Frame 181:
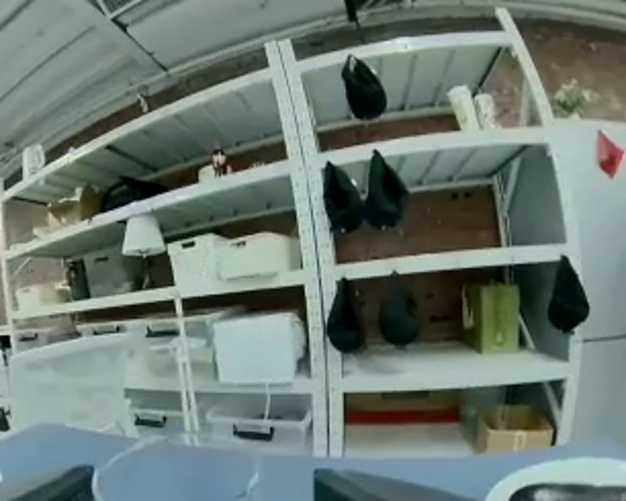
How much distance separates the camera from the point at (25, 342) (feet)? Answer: 4.2
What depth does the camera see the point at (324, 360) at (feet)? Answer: 3.7
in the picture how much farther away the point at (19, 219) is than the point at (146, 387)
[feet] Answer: 3.1
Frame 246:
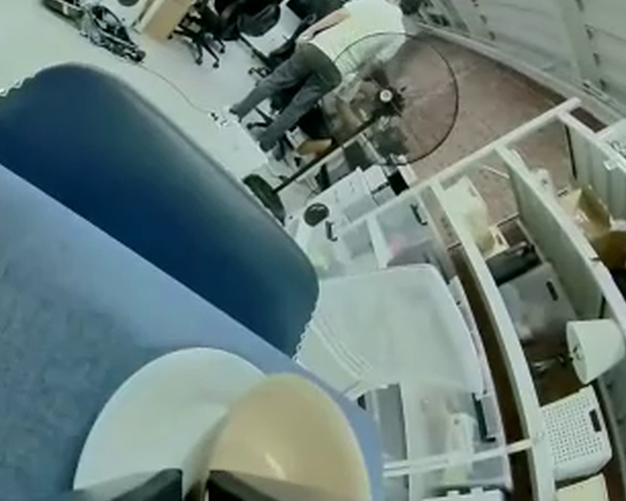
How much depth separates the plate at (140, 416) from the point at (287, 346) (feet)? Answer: 0.6
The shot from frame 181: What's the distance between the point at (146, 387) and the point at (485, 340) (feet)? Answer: 4.9
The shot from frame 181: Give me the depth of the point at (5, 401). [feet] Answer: 4.3
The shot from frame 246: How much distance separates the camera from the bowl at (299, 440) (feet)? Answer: 0.4
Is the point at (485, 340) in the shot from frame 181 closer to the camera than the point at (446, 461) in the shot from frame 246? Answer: Nope
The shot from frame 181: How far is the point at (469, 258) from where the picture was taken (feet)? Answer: 3.8
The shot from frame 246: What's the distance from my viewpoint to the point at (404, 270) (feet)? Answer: 2.1
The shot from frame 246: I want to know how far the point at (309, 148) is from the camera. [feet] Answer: 9.3
